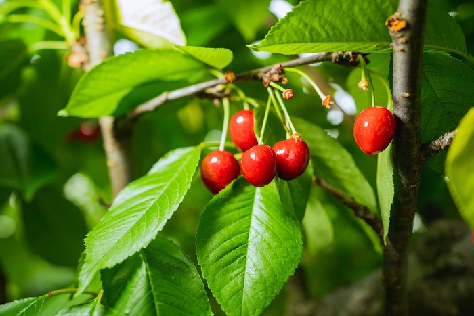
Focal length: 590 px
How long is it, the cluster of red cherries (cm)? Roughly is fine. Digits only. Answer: 5
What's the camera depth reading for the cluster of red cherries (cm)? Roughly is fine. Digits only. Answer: 24
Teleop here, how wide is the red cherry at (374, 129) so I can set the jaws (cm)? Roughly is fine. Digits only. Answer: 2
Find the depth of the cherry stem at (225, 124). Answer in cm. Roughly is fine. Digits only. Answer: 29
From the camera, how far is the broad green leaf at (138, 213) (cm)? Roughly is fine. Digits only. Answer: 25
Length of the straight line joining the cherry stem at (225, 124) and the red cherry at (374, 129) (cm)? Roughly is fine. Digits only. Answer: 9
